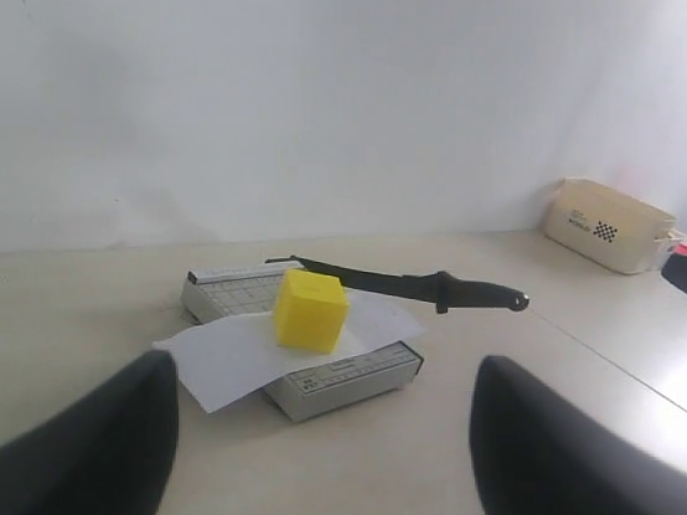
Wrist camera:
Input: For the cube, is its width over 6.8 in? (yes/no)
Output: no
